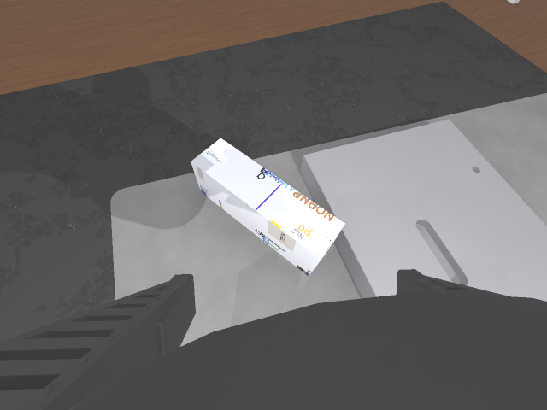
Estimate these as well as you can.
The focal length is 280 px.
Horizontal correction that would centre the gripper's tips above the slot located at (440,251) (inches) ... 5.8
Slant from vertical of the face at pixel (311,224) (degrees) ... 90
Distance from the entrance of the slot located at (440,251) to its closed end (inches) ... 0.3
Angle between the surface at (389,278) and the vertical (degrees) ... 90
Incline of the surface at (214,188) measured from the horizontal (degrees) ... 90
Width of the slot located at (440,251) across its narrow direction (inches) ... 0.6
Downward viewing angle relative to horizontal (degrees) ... 60
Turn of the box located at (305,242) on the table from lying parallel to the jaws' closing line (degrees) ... 41
